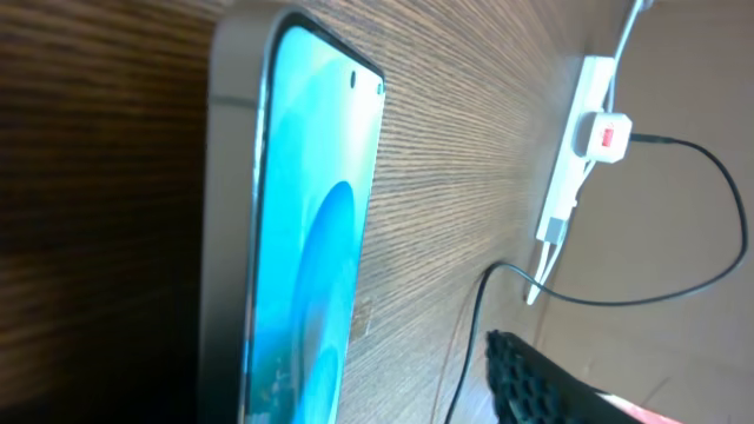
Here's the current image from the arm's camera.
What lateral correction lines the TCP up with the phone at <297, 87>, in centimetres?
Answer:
Left 1.1 centimetres
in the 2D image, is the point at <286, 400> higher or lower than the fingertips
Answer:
Lower
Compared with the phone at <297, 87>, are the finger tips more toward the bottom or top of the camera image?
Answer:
Bottom
